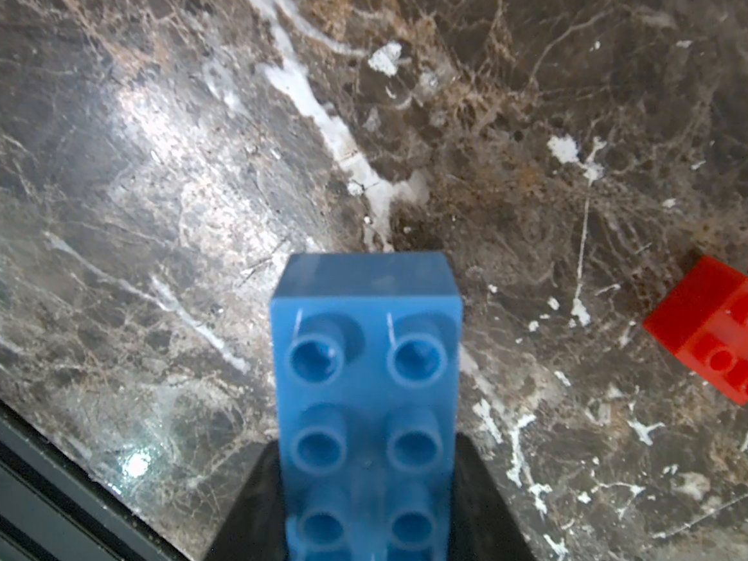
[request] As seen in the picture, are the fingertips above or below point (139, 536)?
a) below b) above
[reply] b
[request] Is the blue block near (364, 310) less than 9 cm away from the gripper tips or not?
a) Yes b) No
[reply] a
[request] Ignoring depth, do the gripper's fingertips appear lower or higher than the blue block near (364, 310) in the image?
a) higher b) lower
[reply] b
